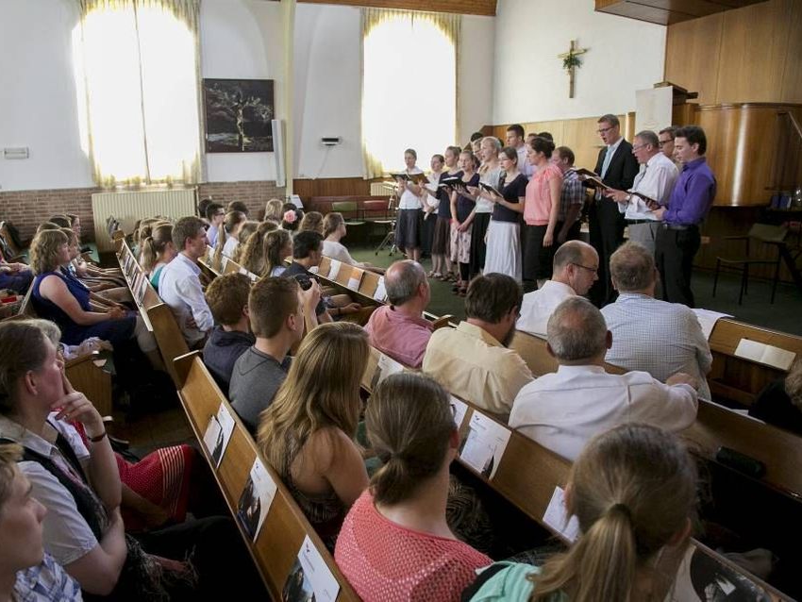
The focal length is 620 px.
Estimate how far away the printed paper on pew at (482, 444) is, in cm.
182.8
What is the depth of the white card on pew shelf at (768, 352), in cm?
258.8
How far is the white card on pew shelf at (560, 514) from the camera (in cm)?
150.4
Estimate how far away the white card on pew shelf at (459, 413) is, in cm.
198.0
